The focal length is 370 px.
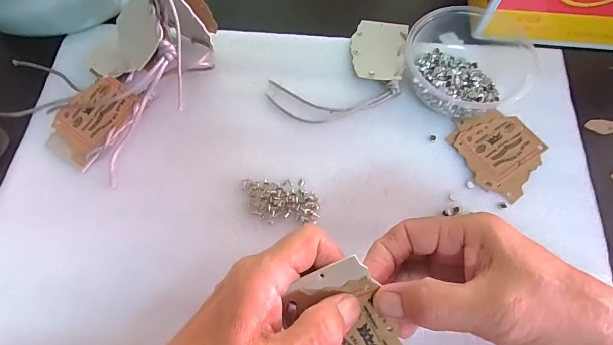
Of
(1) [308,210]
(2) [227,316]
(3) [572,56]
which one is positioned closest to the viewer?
(2) [227,316]

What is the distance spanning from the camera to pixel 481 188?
0.33 m

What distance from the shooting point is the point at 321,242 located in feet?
0.68

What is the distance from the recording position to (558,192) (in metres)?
0.33

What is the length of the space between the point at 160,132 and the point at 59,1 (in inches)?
6.37

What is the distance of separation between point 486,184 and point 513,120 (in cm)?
7.5

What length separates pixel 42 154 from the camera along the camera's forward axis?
33.8cm

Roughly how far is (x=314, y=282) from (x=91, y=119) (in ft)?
0.88

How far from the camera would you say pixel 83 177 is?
33.2 cm

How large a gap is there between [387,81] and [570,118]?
17.9 cm

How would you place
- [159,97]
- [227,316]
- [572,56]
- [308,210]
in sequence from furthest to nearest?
[572,56]
[159,97]
[308,210]
[227,316]

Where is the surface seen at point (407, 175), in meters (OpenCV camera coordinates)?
(0.090, 0.003, 0.334)

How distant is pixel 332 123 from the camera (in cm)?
35.6

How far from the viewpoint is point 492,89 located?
35.6 centimetres

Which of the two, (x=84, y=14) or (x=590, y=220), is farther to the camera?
(x=84, y=14)

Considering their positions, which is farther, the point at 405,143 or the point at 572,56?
the point at 572,56

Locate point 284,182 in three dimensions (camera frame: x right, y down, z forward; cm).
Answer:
(-1.9, 0.9, 32.9)

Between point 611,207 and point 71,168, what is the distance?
478 mm

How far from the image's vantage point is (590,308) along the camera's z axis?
6.79 inches

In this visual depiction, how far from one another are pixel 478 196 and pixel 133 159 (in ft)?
1.00

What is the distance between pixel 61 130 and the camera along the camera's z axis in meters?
0.34

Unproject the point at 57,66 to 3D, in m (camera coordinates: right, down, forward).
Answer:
(-0.259, -0.110, 0.389)
